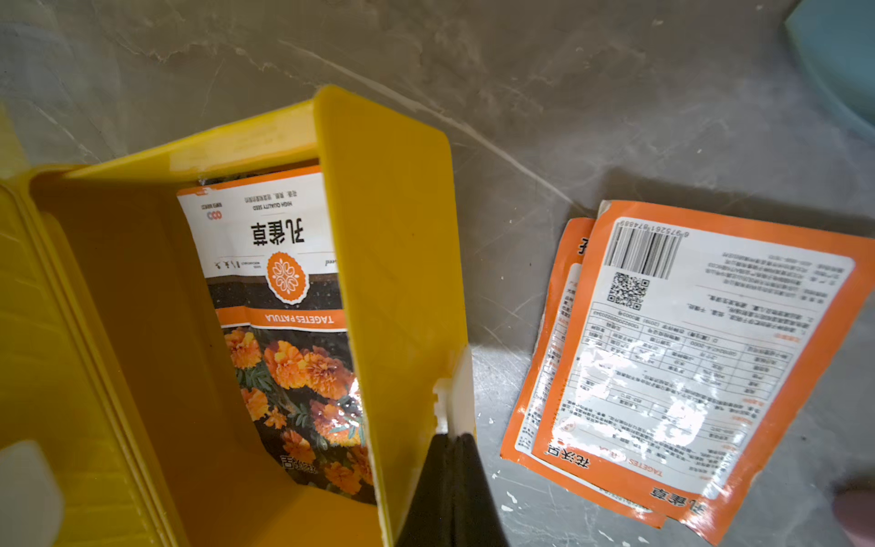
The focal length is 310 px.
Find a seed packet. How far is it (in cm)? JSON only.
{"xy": [718, 304], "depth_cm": 15.1}
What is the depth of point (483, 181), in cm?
19.0
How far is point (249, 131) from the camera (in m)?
0.093
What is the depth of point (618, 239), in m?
0.159
